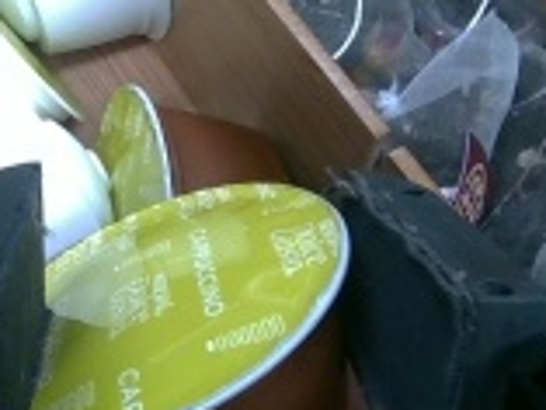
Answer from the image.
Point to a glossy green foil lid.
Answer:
(186, 310)
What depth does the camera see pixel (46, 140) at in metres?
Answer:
approximately 0.137 metres
